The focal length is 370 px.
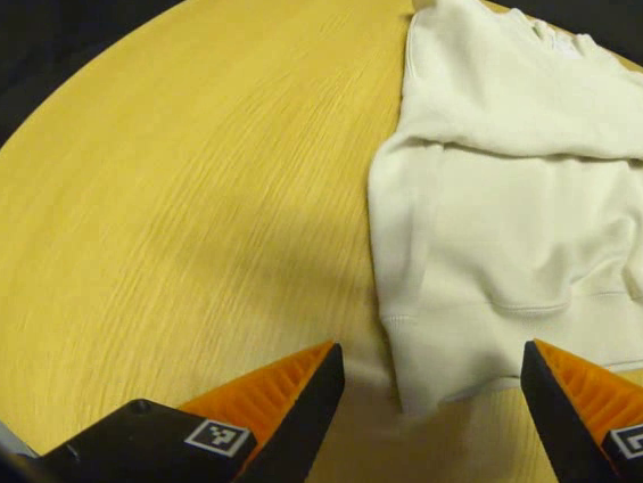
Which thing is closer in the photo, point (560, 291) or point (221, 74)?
point (560, 291)

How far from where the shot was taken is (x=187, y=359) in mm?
161

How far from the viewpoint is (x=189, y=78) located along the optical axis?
0.256 m

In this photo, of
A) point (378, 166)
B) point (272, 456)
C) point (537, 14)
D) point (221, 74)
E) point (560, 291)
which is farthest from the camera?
point (537, 14)

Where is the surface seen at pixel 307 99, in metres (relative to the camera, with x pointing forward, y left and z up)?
(0.247, 0.015, 0.114)

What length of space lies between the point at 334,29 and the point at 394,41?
0.206ft

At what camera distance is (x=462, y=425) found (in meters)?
0.144

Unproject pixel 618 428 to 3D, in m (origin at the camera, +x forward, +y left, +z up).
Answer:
(0.062, -0.072, -0.063)

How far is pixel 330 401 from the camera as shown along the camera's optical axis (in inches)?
5.29

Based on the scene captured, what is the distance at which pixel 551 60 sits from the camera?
27.5 centimetres

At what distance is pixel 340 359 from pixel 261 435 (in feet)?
0.222

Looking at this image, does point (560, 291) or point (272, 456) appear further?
point (560, 291)

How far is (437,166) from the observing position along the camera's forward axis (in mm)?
206

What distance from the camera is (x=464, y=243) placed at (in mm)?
181

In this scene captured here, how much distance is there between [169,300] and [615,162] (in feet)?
1.065

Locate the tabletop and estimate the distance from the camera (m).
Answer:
(172, 207), 0.200 m

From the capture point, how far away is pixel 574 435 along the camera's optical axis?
73mm

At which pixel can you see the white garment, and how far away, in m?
[559, 230], 0.182 m

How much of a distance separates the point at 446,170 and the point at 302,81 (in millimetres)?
141
